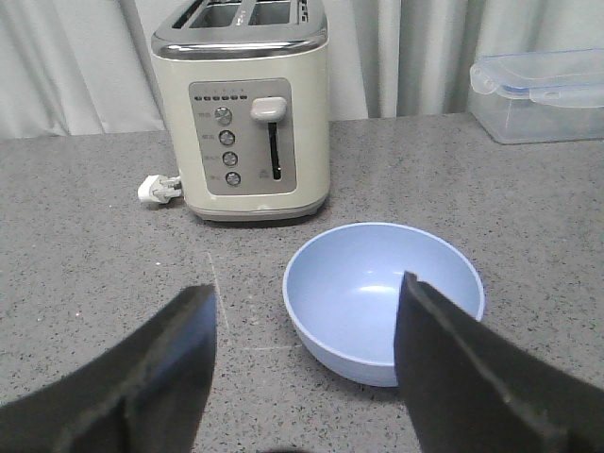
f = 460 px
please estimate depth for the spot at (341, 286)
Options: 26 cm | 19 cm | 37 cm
37 cm
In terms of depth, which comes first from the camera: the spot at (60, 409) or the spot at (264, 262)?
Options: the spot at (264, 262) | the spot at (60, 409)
the spot at (60, 409)
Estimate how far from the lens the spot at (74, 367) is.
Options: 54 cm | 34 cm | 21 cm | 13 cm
34 cm
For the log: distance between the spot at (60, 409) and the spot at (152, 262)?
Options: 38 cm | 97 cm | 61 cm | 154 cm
38 cm
